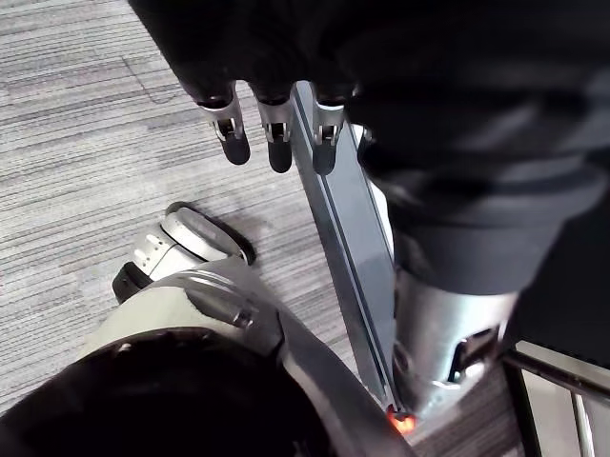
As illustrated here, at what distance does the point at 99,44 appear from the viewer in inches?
20.72

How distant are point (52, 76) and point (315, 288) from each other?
0.625 meters

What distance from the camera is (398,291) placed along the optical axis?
0.093 m

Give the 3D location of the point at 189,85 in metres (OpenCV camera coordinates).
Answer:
(-0.044, -0.054, 0.102)

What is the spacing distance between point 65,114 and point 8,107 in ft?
0.287

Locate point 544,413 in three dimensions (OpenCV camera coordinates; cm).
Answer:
(53.0, 40.5, 65.8)

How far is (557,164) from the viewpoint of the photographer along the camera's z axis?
0.174 feet

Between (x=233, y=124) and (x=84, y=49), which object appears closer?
(x=233, y=124)

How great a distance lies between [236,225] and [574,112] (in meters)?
0.578

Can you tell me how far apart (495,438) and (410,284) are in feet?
3.044

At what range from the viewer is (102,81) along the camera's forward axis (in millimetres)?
528

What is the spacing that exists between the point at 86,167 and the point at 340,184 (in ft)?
1.497

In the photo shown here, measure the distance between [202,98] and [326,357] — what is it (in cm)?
12.0

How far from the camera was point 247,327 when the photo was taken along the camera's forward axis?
126mm

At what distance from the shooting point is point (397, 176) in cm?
6.6

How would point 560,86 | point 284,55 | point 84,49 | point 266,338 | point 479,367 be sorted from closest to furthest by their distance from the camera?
1. point 560,86
2. point 284,55
3. point 479,367
4. point 266,338
5. point 84,49

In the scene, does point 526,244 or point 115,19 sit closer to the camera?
point 526,244

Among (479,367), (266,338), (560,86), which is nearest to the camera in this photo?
(560,86)

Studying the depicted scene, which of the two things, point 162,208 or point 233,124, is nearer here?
point 233,124

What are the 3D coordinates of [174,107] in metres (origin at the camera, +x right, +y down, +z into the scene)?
(-0.267, -0.252, 0.560)

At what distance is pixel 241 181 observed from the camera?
0.593m

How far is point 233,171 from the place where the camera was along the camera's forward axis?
1.931 ft

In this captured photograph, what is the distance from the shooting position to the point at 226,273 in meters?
0.192
